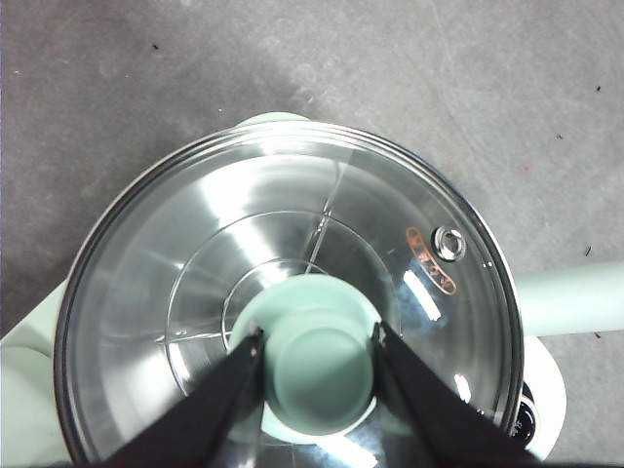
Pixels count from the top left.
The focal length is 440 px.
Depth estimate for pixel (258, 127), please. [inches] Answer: 6.0 in
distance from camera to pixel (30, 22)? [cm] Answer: 28.4 cm
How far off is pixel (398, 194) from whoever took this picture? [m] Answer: 0.170 m
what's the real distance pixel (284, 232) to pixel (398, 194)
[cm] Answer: 5.0 cm
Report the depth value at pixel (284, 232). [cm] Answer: 18.6 cm
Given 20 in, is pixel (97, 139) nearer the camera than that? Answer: Yep
